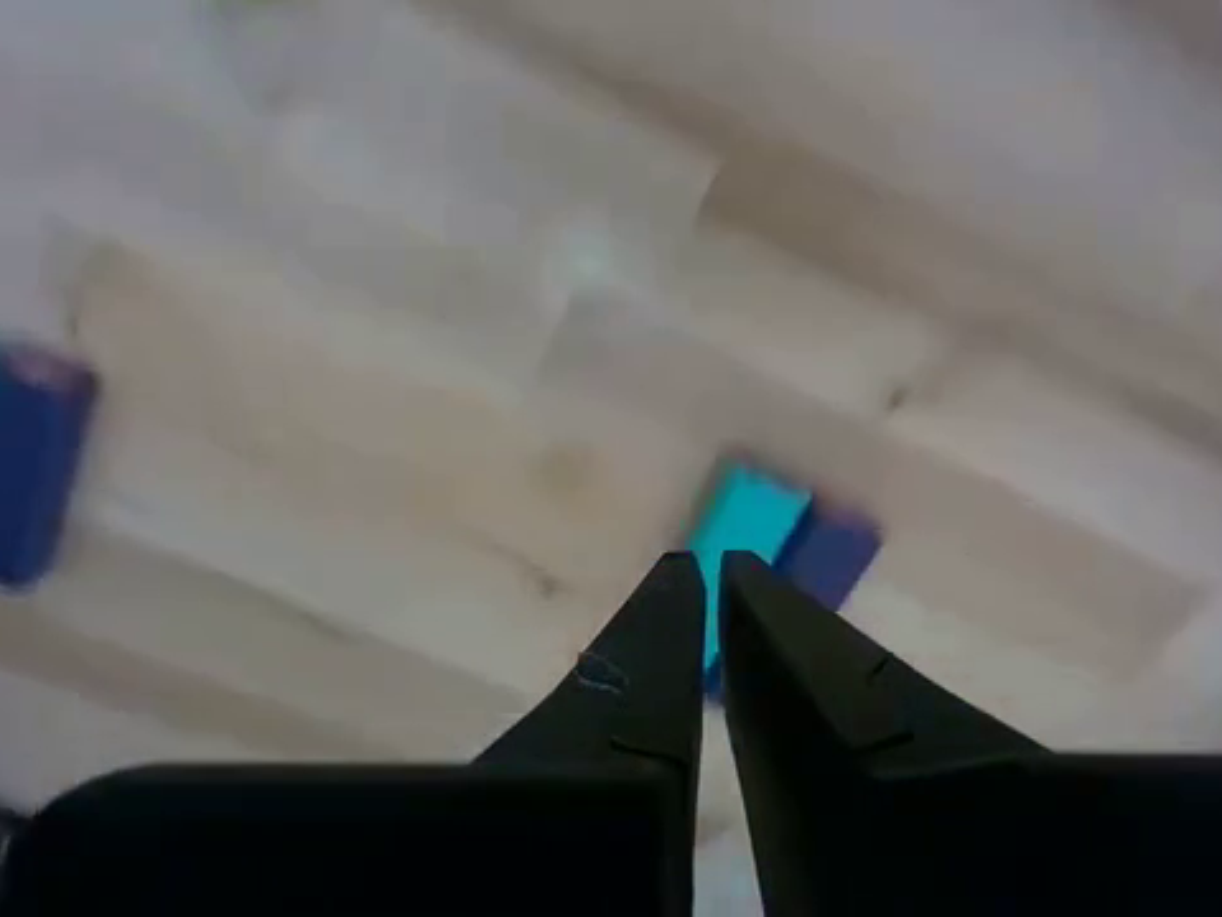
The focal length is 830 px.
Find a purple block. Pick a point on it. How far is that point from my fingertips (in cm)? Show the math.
Where the fingertips would meet: at (725, 592), depth ≈ 10.9 cm
Purple block: at (828, 556), depth ≈ 23.9 cm
Forward = object depth − fingertip depth = 23.9 − 10.9 = 13.0 cm
Right of the fingertips ≈ 4.3 cm
Down from the fingertips ≈ 1.2 cm
Total distance = √(forward² + right² + down²) = √(13.0² + 4.3² + 1.2²) = 13.7 cm
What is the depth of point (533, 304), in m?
0.226
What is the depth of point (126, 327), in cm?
23.2
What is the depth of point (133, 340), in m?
0.234
